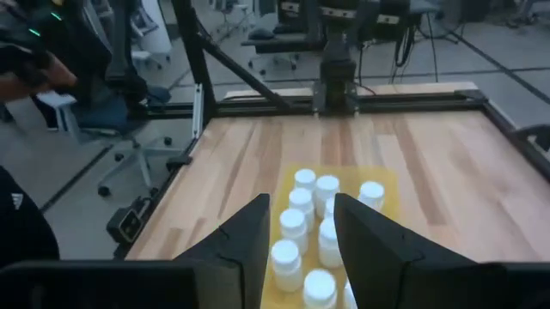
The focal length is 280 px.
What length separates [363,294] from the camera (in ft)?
0.262

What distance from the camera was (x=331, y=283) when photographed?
0.320 m

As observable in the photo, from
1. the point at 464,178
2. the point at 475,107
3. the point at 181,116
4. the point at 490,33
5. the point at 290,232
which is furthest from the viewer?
the point at 490,33

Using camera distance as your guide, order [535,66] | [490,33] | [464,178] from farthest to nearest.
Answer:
[490,33] > [535,66] > [464,178]

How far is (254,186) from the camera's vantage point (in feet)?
1.868

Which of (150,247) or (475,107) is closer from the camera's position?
(150,247)

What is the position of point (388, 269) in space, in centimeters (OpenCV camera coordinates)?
(2.6, 2.6, 6.5)

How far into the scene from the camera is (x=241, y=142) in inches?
27.87

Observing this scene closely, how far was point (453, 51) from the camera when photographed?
10.778 feet

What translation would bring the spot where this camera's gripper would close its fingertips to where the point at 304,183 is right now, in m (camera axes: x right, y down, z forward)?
(0.036, 0.026, 0.351)

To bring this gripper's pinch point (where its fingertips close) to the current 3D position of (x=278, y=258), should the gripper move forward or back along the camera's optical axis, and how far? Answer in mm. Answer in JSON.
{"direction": "forward", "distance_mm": 243}

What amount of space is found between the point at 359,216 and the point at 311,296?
272 mm

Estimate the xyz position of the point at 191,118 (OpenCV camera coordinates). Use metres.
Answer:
(-0.251, -0.113, 0.825)

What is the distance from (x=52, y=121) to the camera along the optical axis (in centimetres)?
159.9

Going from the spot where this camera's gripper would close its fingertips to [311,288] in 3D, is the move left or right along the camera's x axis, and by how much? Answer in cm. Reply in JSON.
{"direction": "right", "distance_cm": 3.0}

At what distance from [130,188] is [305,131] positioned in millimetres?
1580

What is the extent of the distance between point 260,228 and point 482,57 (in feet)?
12.871

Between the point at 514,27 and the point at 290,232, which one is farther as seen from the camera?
the point at 514,27

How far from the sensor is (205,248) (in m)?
0.064

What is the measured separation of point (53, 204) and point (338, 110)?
78.78 inches

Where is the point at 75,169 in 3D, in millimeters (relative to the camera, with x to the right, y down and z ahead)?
(-1537, 101, 2121)

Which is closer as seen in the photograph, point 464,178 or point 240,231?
point 240,231

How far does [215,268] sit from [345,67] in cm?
69.9

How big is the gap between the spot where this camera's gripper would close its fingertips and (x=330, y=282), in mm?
253

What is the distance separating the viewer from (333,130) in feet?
2.303

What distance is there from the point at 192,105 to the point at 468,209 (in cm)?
74.0

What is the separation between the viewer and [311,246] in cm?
44.1
